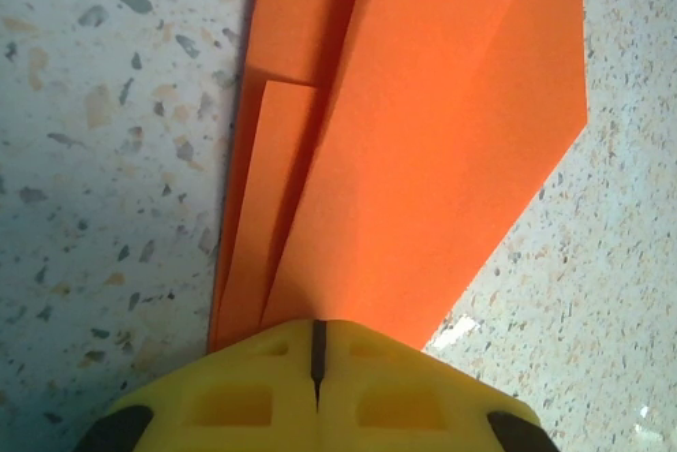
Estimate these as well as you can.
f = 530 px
Query: Gripper needs to face the orange paper @ [448, 101]. What's the shift across and up/down?
Result: right by 0.9 inches, then up by 1.5 inches
Query: Looking at this photo, what's the depth of the orange paper @ [448, 101]?
Result: 3.8 inches
